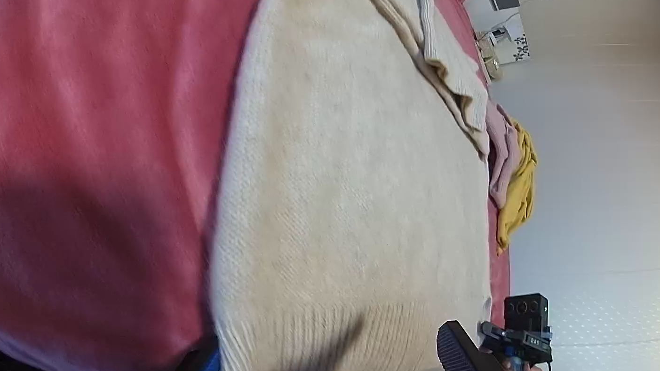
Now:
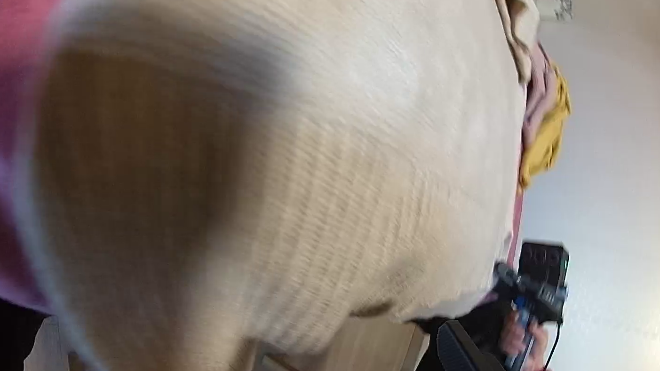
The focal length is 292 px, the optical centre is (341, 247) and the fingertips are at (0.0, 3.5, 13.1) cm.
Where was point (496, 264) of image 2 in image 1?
[480, 325]
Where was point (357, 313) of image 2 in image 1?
out of view
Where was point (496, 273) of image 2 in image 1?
[481, 333]
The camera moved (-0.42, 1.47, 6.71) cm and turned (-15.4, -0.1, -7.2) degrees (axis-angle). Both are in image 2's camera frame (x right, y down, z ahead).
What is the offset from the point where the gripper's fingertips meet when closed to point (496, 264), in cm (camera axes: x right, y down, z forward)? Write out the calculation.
In image 1: (480, 325)
Lens distortion: too large to triangulate
Depth ≈ 30.8 cm
Right of the camera ≈ 18.3 cm
Down from the camera ≈ 2.0 cm
Offset = (right, down, depth) − fingertips = (18.3, 2.0, 30.8) − (0.0, 3.5, 13.1) = (18.3, -1.5, 17.7) cm
Between the fingers? no
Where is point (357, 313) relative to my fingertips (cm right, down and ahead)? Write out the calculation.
In image 1: out of view, so can't triangulate
Depth ≈ 13.0 cm
Right of the camera = (x − centre x) × depth / focal length = (357 − 341) × 13.0 / 292 = 0.7 cm
Down from the camera = (y − centre y) × depth / focal length = (313 − 247) × 13.0 / 292 = 2.9 cm
Offset = (right, down, depth) − fingertips = (0.7, 2.9, 13.0) − (0.0, 3.5, 13.1) = (0.7, -0.6, -0.1) cm
Between the fingers? yes
